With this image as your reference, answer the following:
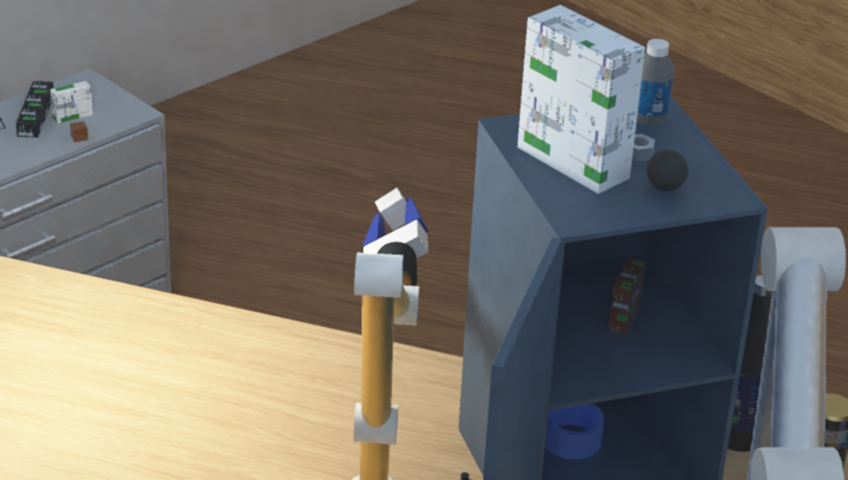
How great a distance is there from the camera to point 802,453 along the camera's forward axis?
227.1 centimetres

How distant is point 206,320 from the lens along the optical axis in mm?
3246

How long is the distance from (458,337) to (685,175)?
1.983 metres

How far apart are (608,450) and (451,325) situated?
1565 mm

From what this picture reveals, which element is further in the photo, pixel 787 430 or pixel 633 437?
pixel 633 437

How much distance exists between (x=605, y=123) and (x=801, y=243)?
11.81 inches

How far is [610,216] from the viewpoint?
99.33 inches

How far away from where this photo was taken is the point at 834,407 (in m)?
2.920

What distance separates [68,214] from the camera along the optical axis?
13.653 feet

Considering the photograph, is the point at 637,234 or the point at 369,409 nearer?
the point at 369,409

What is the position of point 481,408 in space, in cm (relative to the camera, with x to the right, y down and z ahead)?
(8.7, 25.5, 289.8)

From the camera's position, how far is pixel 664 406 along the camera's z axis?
296.9cm

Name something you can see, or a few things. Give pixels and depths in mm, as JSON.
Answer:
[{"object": "box", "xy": [580, 97], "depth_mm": 2527}]

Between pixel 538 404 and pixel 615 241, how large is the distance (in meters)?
0.446

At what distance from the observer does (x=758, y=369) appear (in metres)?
2.924

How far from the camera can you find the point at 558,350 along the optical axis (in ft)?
8.980

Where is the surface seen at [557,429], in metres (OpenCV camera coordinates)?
(0.206, 0.292, 2.952)
